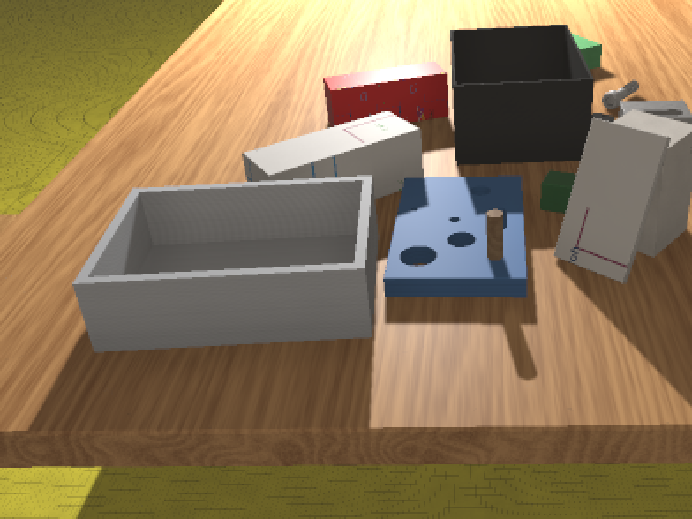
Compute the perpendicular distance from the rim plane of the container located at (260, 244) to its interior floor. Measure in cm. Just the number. 4.8
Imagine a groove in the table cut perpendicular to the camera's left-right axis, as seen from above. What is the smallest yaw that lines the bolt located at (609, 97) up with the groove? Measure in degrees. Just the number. 48
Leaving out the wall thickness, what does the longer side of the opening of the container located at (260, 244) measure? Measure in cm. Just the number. 17.2
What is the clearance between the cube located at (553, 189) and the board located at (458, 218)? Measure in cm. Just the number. 1.5
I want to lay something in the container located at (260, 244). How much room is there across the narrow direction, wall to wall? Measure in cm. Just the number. 11.7
